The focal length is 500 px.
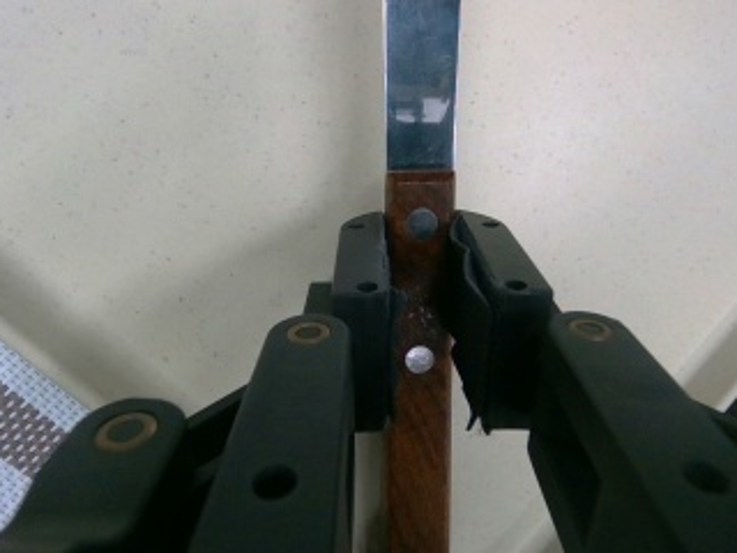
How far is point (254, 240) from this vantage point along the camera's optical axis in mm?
111

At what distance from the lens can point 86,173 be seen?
0.332 feet

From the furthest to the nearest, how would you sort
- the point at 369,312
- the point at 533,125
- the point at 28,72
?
the point at 533,125
the point at 28,72
the point at 369,312

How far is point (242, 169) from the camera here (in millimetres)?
109

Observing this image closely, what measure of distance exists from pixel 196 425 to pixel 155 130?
6.5cm

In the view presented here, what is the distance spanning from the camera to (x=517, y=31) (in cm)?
12.2

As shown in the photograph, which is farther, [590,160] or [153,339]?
[590,160]

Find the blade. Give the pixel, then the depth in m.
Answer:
(422, 95), 0.091 m

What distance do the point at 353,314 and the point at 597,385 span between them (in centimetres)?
3.5

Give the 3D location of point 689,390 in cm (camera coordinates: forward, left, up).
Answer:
(14.0, -9.2, -3.3)

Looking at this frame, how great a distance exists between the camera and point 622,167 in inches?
5.29

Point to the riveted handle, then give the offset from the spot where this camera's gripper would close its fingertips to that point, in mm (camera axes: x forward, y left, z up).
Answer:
(420, 346), offset (-15, 4, -7)

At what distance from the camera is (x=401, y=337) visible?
0.317 ft

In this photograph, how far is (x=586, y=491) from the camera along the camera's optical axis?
66 millimetres

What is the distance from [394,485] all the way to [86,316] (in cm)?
7.2

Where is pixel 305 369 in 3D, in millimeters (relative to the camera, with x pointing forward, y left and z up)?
(66, 8, -12)

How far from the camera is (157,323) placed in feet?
0.353

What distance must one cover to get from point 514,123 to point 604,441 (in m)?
0.090

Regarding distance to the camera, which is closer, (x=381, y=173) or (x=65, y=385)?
(x=65, y=385)
